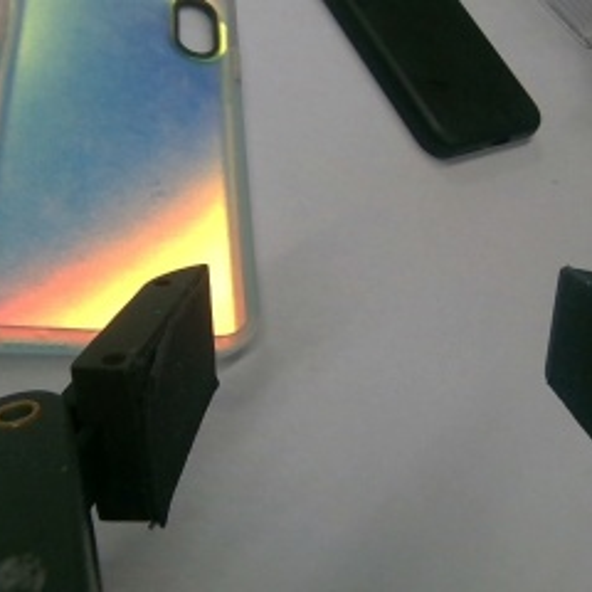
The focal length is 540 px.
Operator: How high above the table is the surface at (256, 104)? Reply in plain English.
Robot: Its height is 0.0 inches.
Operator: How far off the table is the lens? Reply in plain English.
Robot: It's 5.5 inches up.
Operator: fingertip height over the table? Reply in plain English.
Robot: The drop is 2.1 inches.
